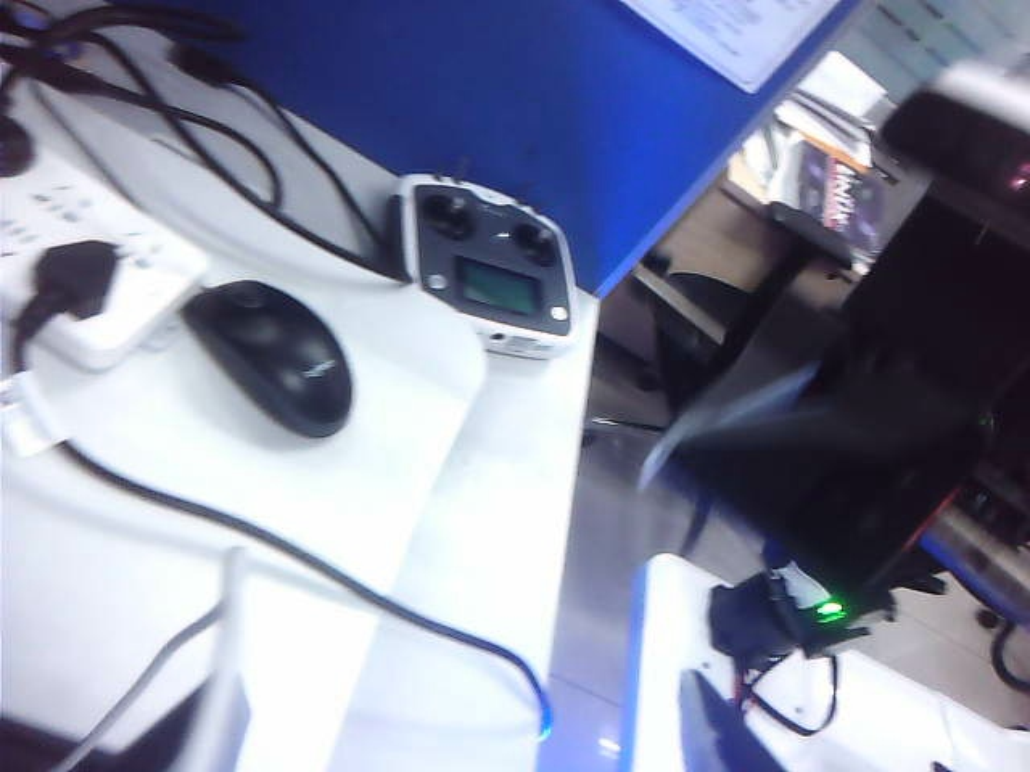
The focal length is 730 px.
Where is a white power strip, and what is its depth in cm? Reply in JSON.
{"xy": [52, 205], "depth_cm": 38.5}
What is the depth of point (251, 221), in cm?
48.9
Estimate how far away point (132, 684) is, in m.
0.313
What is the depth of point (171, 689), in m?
0.319
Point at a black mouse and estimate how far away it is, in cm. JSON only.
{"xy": [269, 341], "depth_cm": 40.6}
